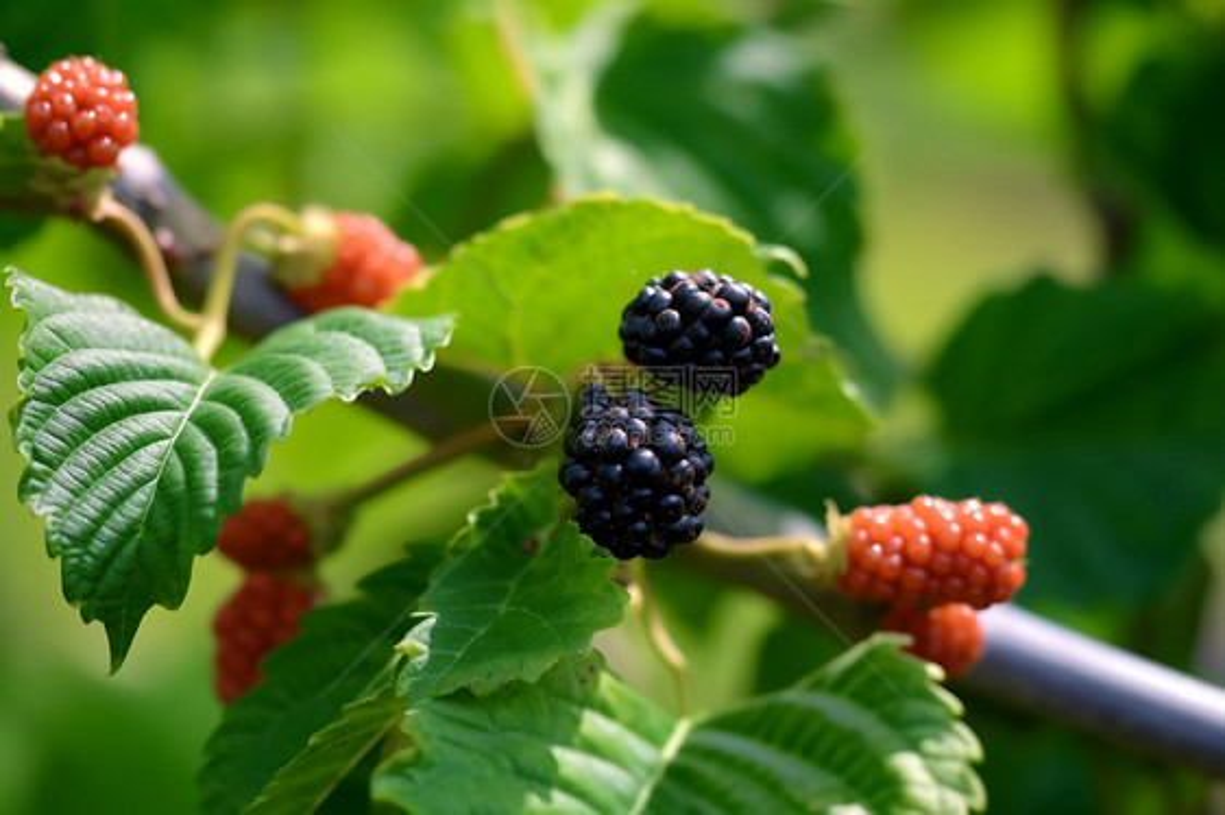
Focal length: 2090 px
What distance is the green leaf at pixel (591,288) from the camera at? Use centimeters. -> 26.2
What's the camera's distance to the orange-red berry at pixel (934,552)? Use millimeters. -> 254
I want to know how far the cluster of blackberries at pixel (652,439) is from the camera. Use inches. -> 9.2
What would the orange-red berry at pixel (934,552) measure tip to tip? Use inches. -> 0.8
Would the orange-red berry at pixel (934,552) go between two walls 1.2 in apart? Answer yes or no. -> Yes
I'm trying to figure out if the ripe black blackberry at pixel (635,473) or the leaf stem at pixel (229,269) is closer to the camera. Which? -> ripe black blackberry
